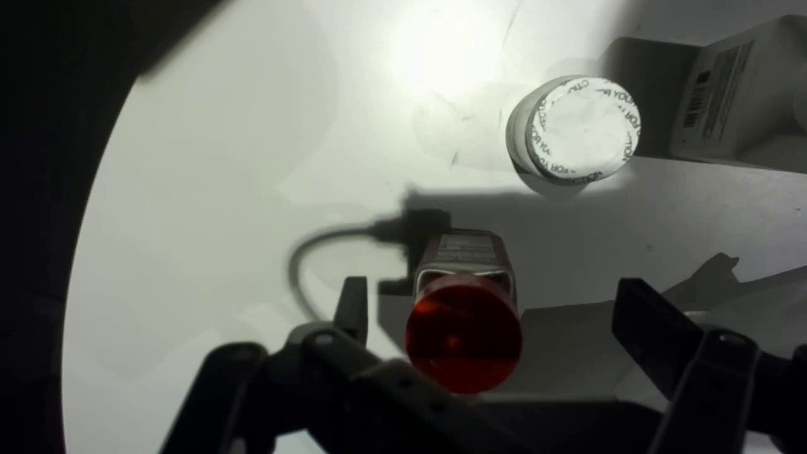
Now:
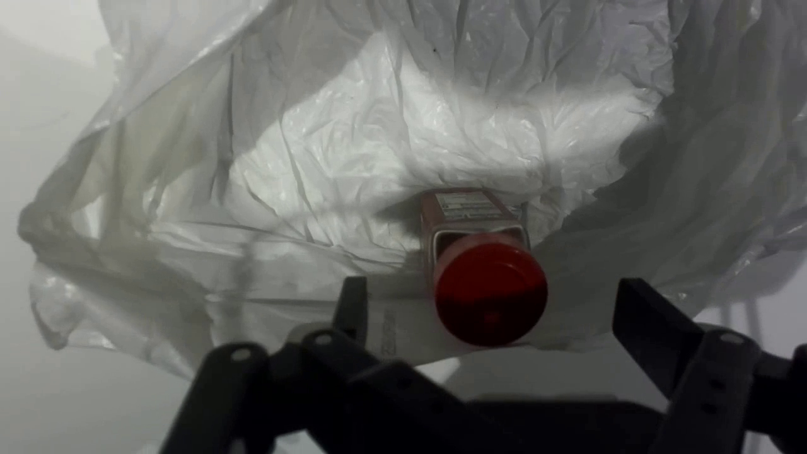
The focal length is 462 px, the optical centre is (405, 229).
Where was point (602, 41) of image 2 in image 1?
out of view
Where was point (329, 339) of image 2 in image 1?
on the gripper
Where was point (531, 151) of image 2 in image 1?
out of view
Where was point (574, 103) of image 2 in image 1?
out of view
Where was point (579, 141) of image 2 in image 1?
out of view
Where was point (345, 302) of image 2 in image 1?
on the gripper
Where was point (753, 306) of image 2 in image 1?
out of view
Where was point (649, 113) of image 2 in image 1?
out of view
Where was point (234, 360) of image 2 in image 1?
on the gripper
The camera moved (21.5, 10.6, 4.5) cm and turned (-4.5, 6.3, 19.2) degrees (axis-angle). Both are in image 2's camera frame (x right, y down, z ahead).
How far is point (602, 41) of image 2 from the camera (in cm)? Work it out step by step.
Match in image 1: out of view, so can't triangulate
Depth ≈ 25.1 cm
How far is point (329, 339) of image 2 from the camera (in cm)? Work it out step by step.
Match in image 1: it moves with the camera, so can't triangulate
Depth ≈ 11.5 cm
